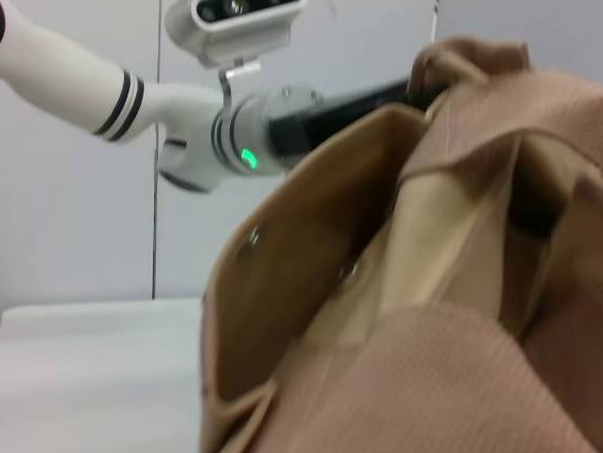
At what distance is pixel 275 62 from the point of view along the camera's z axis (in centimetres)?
89.8

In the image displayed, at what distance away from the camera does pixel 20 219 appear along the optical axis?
84.3cm

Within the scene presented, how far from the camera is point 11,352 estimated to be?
759mm

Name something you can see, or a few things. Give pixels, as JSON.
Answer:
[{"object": "bag", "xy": [450, 297]}]

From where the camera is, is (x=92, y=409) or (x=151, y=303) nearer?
(x=92, y=409)

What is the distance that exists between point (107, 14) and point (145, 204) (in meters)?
0.243

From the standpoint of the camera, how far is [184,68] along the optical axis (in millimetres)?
861

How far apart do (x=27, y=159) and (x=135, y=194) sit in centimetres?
13.7

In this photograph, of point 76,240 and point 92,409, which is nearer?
point 92,409

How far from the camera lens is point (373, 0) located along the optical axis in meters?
0.918

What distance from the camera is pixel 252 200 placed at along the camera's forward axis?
3.089 ft

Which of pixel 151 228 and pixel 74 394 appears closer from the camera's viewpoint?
pixel 74 394

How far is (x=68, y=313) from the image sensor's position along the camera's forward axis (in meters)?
0.870

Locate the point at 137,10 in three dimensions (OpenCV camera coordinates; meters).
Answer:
(-0.205, -0.270, 0.825)

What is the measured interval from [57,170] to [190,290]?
0.812 ft

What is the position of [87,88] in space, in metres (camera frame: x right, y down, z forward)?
(-0.143, -0.092, 0.442)

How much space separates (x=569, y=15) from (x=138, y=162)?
0.563 m

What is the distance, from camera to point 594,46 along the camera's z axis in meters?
0.725
